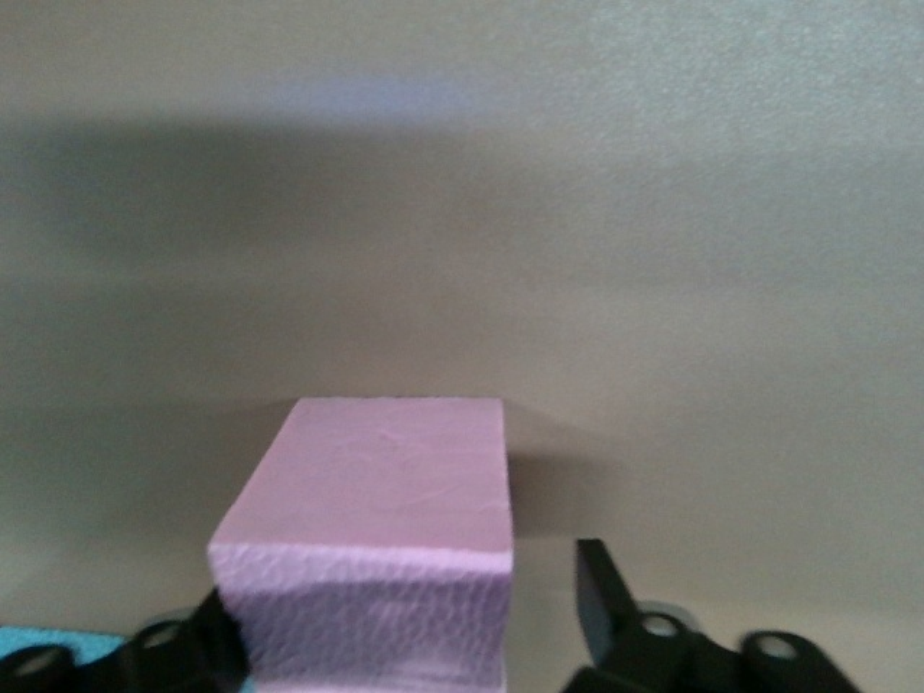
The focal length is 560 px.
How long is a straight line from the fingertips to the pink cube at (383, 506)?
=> The pink cube sits 0.05 meters from the gripper's fingertips.
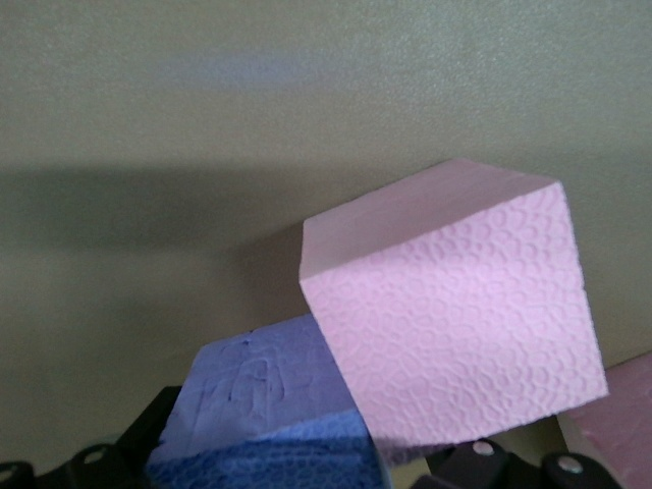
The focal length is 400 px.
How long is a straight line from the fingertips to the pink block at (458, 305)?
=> The pink block at (458, 305) sits 0.10 meters from the gripper's fingertips.
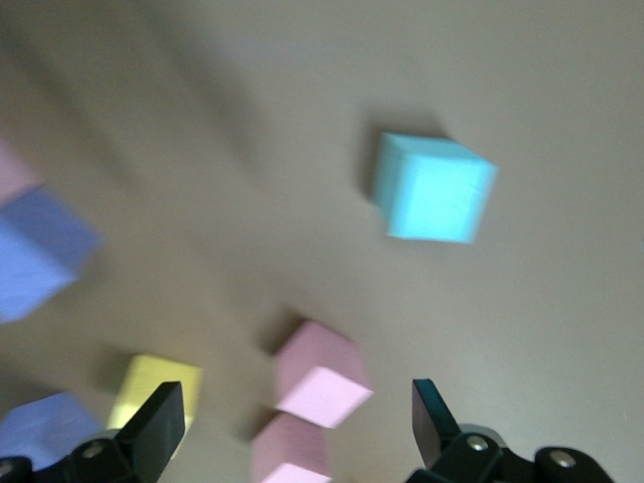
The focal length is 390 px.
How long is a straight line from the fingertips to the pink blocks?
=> The pink blocks sit 0.17 meters from the gripper's fingertips.
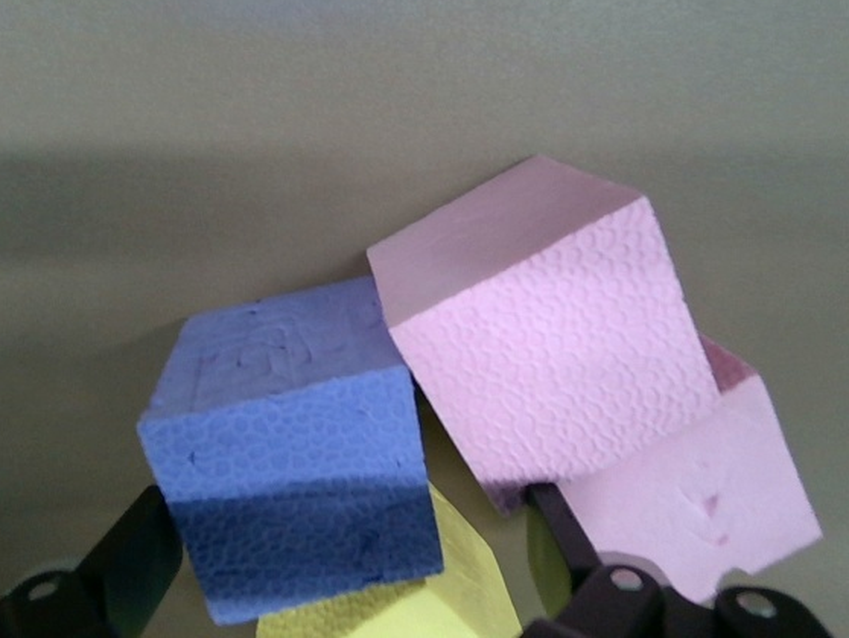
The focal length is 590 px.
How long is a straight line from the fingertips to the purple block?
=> The purple block sits 0.05 meters from the gripper's fingertips.
